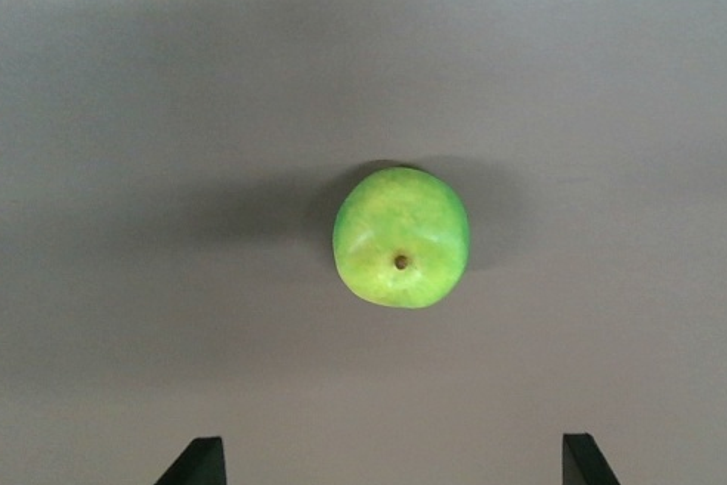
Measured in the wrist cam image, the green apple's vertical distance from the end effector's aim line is 4.7 cm up.
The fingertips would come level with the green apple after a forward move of 15.5 cm.
